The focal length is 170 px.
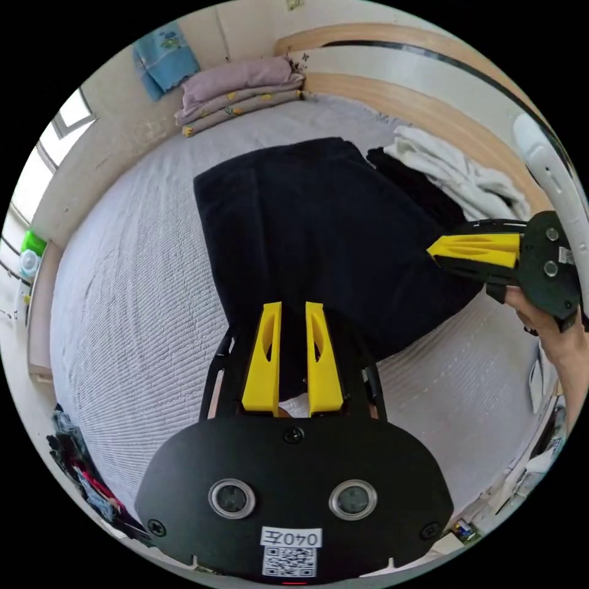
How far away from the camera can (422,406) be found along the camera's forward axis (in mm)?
141

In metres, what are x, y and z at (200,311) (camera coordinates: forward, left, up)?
(0.209, 0.128, -0.015)

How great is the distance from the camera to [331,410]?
62mm

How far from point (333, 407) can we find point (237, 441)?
0.128 ft

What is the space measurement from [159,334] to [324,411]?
0.232 meters

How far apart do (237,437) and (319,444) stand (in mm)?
27

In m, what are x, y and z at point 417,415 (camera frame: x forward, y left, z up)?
(0.139, -0.135, -0.129)

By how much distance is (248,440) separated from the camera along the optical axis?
0.143 ft

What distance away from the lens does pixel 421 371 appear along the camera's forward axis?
0.500ft

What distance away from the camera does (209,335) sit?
207 millimetres

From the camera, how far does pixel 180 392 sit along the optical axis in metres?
0.184

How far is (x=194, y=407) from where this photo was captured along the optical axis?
0.619ft

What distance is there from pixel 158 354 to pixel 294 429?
0.751 ft

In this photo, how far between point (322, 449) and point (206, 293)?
222mm

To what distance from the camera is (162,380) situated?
0.177 metres

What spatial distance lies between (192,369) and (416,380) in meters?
0.275

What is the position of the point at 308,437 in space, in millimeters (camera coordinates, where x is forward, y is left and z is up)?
(45, -4, -44)

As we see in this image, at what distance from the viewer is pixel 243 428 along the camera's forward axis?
0.047 m
